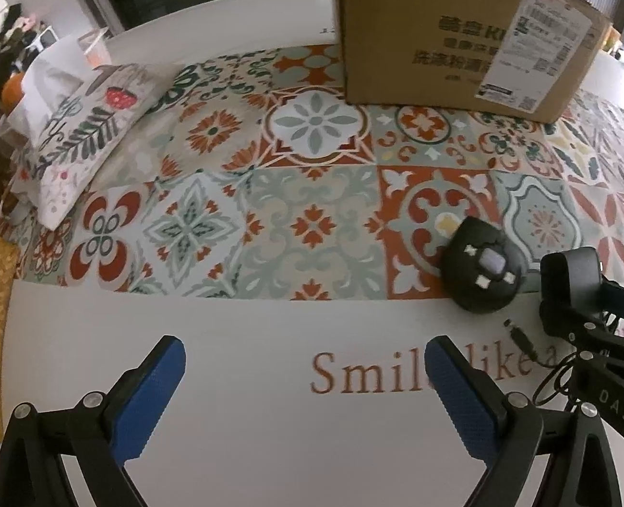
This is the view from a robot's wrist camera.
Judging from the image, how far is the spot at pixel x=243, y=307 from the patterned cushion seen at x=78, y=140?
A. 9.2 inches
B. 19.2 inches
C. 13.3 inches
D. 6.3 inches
A. 9.2 inches

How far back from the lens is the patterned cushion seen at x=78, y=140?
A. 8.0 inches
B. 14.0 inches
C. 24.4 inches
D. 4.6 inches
A. 8.0 inches

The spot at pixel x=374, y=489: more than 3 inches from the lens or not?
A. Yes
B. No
A. Yes

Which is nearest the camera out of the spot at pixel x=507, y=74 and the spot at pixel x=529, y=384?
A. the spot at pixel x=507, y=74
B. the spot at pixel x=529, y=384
B. the spot at pixel x=529, y=384

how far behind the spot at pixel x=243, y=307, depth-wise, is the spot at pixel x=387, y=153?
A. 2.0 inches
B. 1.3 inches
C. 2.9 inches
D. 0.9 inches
B. 1.3 inches

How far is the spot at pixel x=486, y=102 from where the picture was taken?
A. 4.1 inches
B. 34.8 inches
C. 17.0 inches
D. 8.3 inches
D. 8.3 inches

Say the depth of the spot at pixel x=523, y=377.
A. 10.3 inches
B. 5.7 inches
B. 5.7 inches

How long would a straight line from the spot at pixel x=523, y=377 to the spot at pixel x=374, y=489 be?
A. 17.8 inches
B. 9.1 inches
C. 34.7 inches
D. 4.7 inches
D. 4.7 inches

